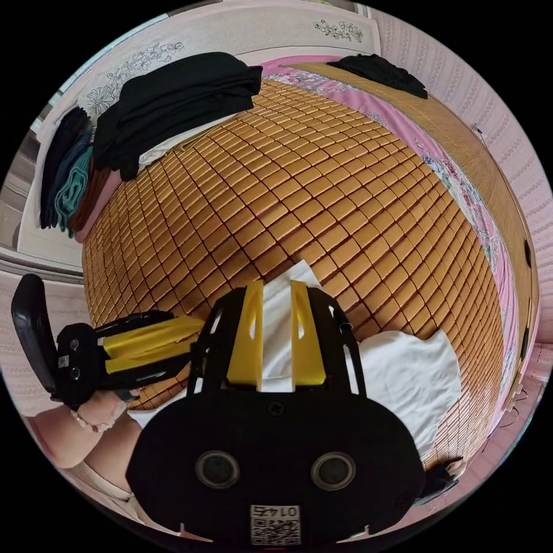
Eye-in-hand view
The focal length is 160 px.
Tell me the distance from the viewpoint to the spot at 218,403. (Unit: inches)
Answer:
1.7 inches
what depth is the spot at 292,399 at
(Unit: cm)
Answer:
4.6 centimeters
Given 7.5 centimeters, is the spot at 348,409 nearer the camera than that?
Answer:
yep
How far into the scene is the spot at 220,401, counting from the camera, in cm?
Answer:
4.5 centimeters
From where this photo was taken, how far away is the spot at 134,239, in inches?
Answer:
9.4 inches
